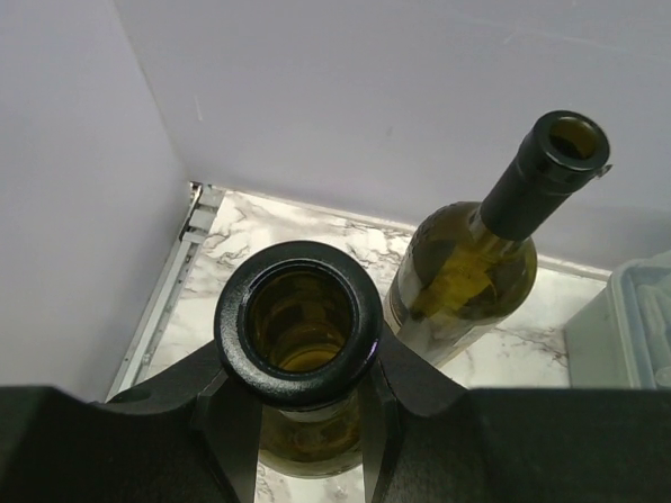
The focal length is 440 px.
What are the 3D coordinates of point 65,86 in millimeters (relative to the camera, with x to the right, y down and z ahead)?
(-174, -107, 282)

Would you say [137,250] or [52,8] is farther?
[137,250]

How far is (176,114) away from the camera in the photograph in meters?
0.409

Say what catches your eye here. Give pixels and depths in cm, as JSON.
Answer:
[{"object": "upright green wine bottle", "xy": [297, 321], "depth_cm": 11.4}]

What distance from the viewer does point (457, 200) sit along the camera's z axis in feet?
1.433

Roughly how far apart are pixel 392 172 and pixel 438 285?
19.9 centimetres

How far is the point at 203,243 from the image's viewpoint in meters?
0.465

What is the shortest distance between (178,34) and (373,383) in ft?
1.081

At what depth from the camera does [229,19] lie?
0.309m

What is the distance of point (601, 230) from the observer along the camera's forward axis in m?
0.426

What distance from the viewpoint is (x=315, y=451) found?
0.500 feet

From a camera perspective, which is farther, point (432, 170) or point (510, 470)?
point (432, 170)

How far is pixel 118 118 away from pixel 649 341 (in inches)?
17.03

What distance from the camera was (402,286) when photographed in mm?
283

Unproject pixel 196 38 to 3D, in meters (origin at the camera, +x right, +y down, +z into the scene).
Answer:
(-0.104, -0.159, 0.329)

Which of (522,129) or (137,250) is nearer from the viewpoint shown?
(522,129)

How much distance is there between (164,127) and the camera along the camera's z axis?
425 mm

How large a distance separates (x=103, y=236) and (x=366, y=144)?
9.33 inches
